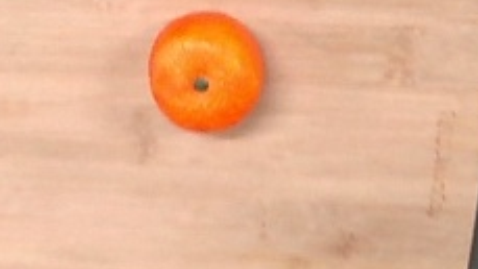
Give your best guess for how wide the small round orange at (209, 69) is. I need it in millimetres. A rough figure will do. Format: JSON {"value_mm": 63}
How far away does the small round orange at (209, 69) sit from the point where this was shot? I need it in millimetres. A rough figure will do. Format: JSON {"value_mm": 440}
